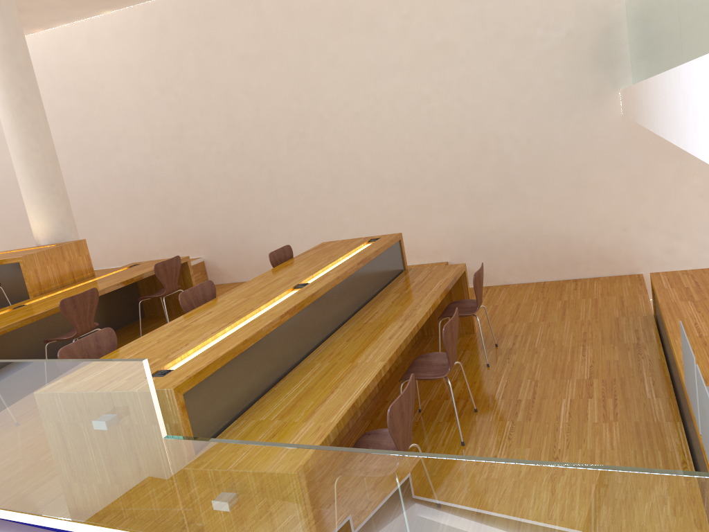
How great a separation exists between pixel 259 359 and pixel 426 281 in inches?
78.6

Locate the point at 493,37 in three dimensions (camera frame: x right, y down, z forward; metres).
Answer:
(1.35, -2.22, 5.99)

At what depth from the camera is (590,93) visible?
5800 millimetres

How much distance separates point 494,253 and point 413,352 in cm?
197

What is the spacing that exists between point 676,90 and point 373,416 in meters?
2.82

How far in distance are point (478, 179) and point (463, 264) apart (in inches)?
62.7

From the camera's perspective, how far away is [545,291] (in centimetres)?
603

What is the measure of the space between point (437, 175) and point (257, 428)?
172 inches

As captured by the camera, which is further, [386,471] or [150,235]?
[150,235]

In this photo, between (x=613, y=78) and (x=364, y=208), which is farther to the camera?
(x=364, y=208)

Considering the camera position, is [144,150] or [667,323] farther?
[144,150]

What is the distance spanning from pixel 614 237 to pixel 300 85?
3680 mm

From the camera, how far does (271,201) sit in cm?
731

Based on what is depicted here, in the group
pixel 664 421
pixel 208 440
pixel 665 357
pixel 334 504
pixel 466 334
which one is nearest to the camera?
pixel 334 504

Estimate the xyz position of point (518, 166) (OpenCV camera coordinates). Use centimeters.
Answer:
(166, -100, 619)

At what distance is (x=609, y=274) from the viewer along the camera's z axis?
6.14 metres

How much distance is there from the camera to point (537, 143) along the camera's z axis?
6078 millimetres

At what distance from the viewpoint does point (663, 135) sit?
2.18m

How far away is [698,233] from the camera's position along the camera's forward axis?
18.9 ft

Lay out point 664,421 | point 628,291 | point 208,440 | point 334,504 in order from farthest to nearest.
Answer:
point 628,291, point 664,421, point 208,440, point 334,504

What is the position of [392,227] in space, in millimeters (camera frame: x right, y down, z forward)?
(428, -428, 6836)

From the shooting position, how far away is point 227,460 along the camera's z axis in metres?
2.24

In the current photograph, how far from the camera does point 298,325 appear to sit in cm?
348
